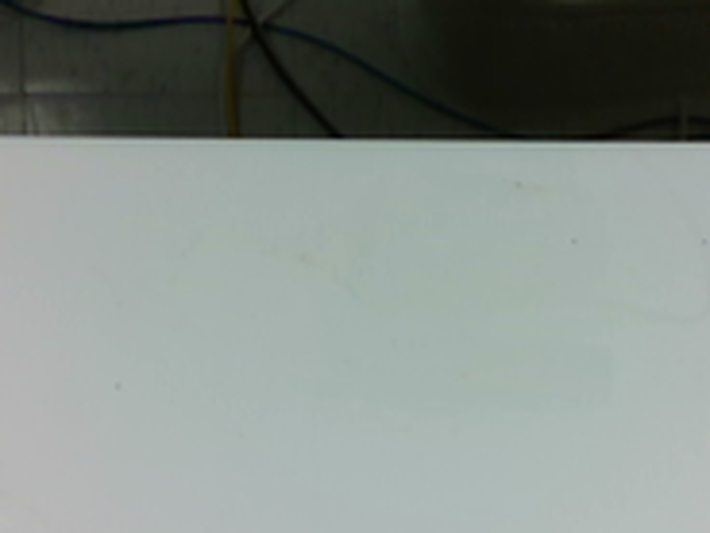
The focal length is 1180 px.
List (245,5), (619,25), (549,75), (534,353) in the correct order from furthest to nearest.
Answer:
(245,5) > (549,75) > (619,25) > (534,353)

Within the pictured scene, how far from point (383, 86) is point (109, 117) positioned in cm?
30.4

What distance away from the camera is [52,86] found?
1.324 meters

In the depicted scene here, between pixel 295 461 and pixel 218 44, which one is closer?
pixel 295 461

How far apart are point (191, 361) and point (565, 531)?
12.4cm

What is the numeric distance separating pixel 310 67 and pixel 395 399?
3.257 ft

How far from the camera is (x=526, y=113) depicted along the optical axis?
1.259 metres

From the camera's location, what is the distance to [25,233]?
35.8cm

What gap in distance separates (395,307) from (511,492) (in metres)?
0.066

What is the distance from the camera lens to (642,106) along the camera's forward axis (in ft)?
4.145

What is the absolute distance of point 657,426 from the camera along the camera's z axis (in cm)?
35.3

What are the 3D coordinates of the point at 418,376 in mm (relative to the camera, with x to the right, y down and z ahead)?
(19, 33, 355)

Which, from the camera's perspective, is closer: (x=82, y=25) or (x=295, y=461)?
(x=295, y=461)

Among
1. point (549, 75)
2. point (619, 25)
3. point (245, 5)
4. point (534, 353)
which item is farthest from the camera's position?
point (245, 5)

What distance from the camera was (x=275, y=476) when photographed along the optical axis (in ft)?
1.164

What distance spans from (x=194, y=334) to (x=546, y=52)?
0.713 meters

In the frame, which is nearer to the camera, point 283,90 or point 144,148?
point 144,148

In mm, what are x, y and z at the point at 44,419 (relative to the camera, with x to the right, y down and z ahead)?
(-93, 46, 357)

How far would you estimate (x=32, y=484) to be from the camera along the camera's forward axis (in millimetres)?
356

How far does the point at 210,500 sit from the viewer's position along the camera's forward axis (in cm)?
35.5

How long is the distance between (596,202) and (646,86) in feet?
2.818

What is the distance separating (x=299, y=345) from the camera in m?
0.355

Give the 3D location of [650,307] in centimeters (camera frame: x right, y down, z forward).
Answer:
(8.9, 1.2, 35.3)
